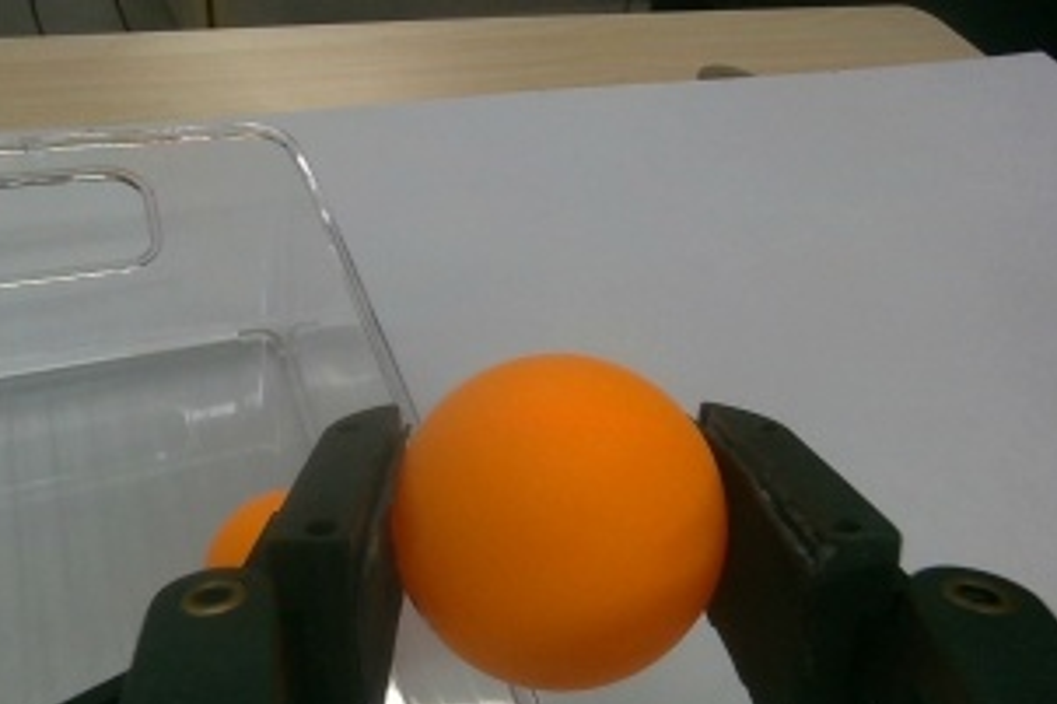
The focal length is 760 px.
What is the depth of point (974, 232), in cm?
37.1
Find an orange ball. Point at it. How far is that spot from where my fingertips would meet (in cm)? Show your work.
Where the fingertips would meet: pixel (541, 471), depth ≈ 11.4 cm
Orange ball: pixel (561, 516), depth ≈ 6.9 cm
Forward = object depth − fingertip depth = 6.9 − 11.4 = -4.5 cm
Right of the fingertips ≈ -0.2 cm
Down from the fingertips ≈ 0.1 cm
Distance = √(forward² + right² + down²) = √((-4.5)² + (-0.2)² + 0.1²) = 4.5 cm
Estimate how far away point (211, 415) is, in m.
0.229
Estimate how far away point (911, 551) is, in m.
0.252
